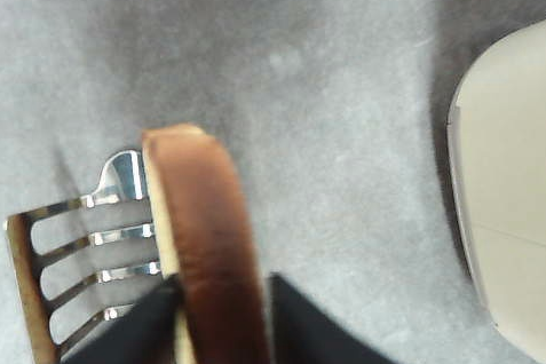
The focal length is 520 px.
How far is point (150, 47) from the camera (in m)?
0.26
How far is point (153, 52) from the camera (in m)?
0.26
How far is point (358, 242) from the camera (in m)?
0.26
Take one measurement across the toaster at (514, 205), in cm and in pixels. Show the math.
Physical size ≈ 13.8 cm
Endpoints: (514, 32), (514, 345)
Apparent size = 345 - 32 = 313 px
